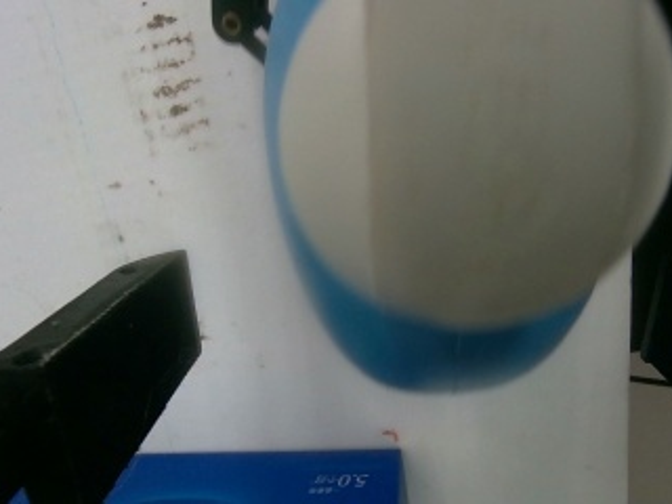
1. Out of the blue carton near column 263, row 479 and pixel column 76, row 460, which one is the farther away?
blue carton near column 263, row 479
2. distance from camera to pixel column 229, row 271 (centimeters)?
27.9
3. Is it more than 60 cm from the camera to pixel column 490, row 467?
Nope
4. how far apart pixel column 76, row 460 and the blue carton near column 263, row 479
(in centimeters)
24.2
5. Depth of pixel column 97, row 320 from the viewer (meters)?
0.069
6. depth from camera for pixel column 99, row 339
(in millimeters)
70
